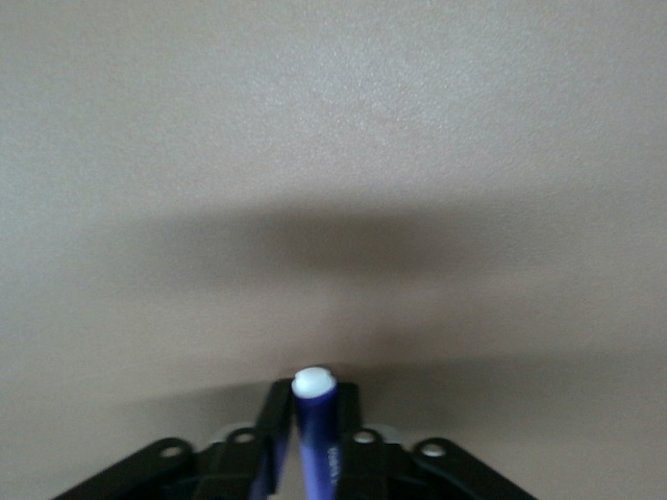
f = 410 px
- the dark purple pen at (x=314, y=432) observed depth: 14 cm.
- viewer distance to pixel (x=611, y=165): 13 cm.
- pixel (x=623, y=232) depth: 13 cm.
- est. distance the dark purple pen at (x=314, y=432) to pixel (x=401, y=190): 9 cm.
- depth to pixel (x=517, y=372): 15 cm.
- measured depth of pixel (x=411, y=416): 15 cm.
